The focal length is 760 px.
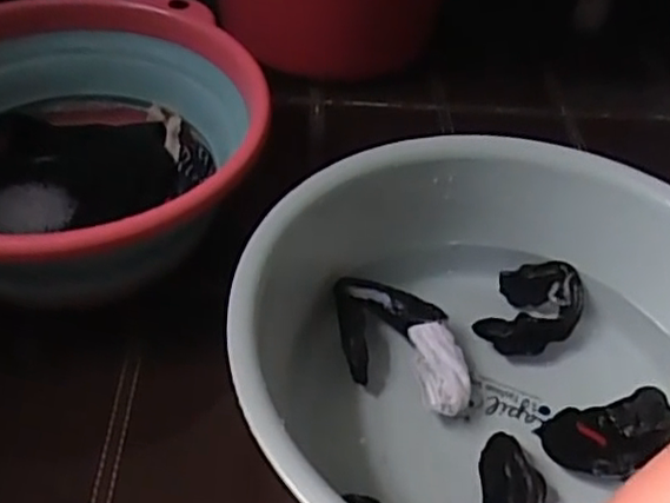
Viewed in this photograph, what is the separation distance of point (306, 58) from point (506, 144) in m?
0.73

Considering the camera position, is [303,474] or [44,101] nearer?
[303,474]

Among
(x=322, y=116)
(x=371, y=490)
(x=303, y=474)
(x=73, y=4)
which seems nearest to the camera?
(x=303, y=474)

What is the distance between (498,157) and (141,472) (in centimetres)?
44.2

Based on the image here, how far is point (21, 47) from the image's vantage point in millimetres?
745

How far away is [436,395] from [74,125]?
0.47 metres

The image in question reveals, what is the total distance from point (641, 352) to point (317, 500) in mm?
345

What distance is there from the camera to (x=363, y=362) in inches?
22.83

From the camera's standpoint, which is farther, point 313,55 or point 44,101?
point 313,55

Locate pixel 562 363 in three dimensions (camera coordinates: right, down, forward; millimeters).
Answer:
(185, 91, 625)

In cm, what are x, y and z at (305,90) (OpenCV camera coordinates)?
(-3.5, -19.1, 89.1)

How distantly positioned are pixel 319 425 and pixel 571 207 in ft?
0.93

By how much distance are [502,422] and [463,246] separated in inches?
6.28

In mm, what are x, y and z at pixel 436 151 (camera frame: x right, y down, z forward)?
(83, -82, 622)

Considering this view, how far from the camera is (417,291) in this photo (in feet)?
2.23

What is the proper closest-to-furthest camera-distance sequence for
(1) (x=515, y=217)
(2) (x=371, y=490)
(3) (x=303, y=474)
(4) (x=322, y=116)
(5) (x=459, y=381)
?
1. (3) (x=303, y=474)
2. (2) (x=371, y=490)
3. (5) (x=459, y=381)
4. (1) (x=515, y=217)
5. (4) (x=322, y=116)

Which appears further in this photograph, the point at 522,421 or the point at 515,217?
the point at 515,217

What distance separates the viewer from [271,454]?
41.5cm

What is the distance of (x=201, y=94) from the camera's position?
29.95 inches

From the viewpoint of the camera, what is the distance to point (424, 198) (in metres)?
0.64

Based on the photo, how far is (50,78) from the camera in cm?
77.3

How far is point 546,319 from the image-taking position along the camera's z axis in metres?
0.63

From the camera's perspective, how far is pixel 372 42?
126.8cm
